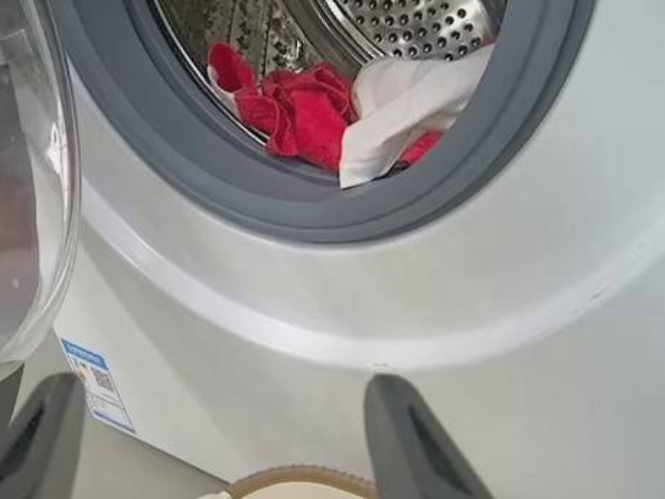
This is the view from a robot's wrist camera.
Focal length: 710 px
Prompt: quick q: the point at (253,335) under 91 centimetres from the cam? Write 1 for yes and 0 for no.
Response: 1

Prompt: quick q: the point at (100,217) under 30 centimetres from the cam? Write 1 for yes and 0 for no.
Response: 0

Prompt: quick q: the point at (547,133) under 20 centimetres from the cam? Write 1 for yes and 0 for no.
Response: 0

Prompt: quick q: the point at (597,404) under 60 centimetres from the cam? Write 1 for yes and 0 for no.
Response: 1

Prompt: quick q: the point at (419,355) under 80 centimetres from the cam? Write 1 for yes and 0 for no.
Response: 1

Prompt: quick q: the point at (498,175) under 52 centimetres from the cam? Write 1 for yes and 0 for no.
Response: 1

